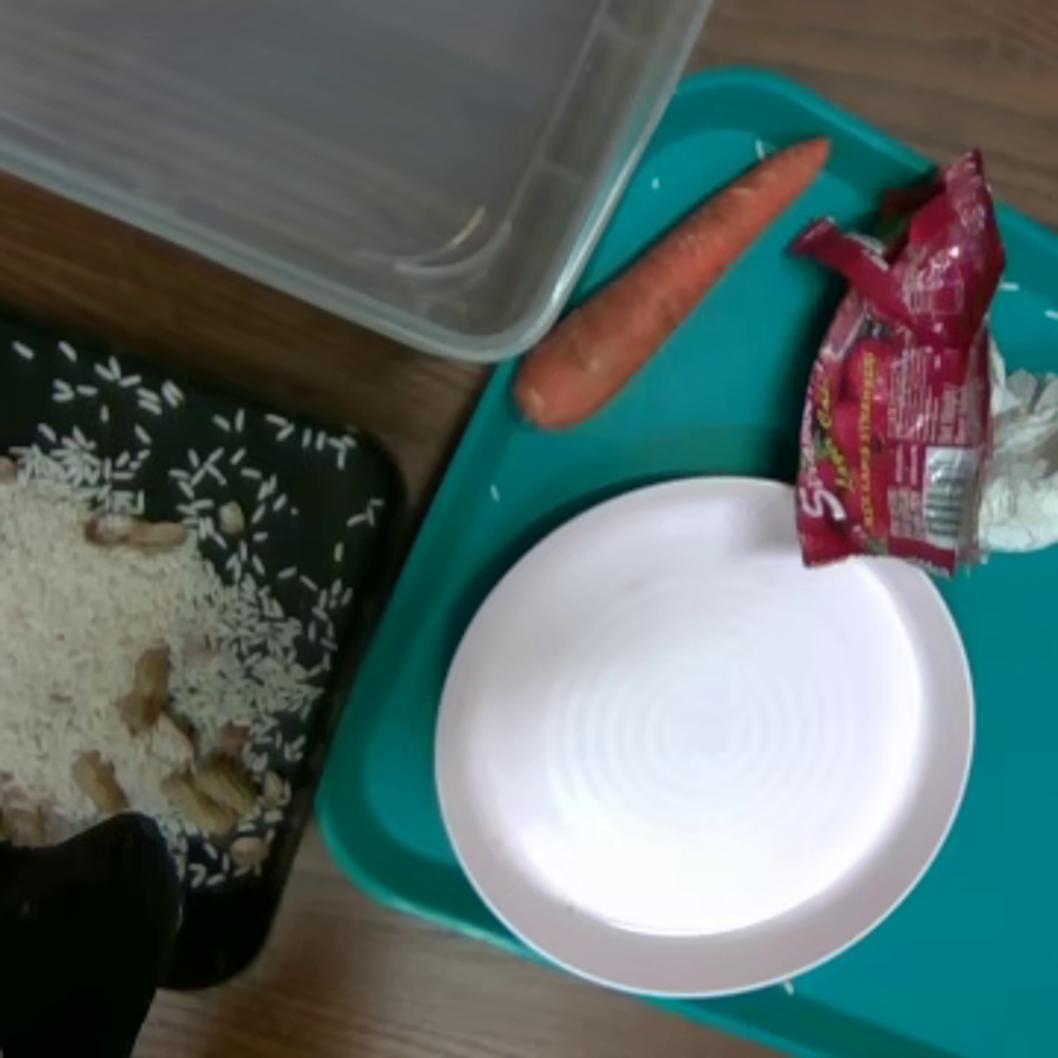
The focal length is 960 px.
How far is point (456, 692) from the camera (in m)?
0.318
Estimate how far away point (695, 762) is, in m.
0.343
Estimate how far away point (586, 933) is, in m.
0.338
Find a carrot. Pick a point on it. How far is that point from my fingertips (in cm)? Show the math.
Where the fingertips would meet: pixel (620, 870), depth ≈ 9.5 cm
Carrot: pixel (606, 339), depth ≈ 29.2 cm
Forward = object depth − fingertip depth = 29.2 − 9.5 = 19.7 cm
Right of the fingertips ≈ -0.6 cm
Down from the fingertips ≈ -9.3 cm
Distance = √(forward² + right² + down²) = √(19.7² + (-0.6)² + (-9.3)²) = 21.8 cm
